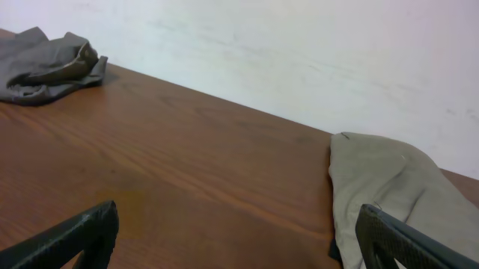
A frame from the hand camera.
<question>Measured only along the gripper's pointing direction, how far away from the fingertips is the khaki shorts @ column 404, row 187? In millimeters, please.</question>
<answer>226 mm.</answer>
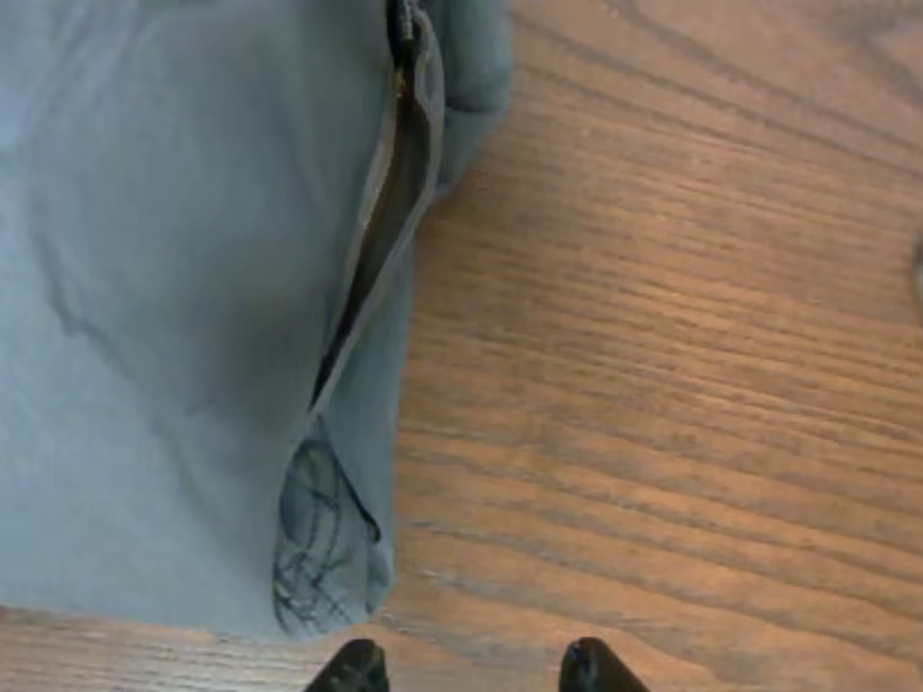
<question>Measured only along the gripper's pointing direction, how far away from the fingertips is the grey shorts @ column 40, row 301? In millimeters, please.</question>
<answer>82 mm.</answer>
